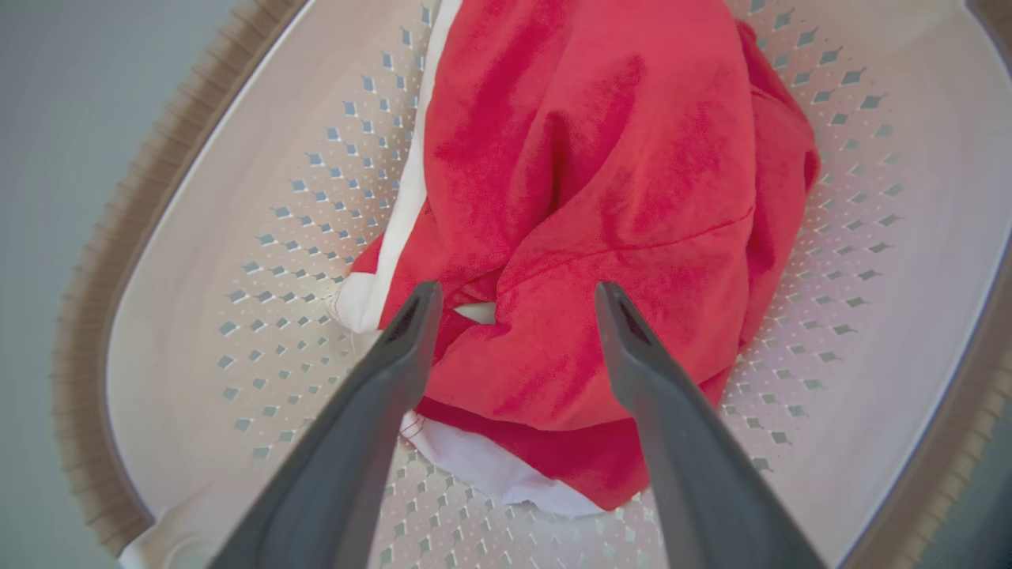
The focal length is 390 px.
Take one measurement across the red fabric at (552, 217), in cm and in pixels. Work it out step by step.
Real size ≈ 15.8 cm
Endpoints: (425, 175), (773, 291)
Size in pixels = √((773 − 425)² + (291 − 175)²) = 367 px
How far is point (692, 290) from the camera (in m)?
0.15
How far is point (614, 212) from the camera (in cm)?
14.4
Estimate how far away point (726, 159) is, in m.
0.14
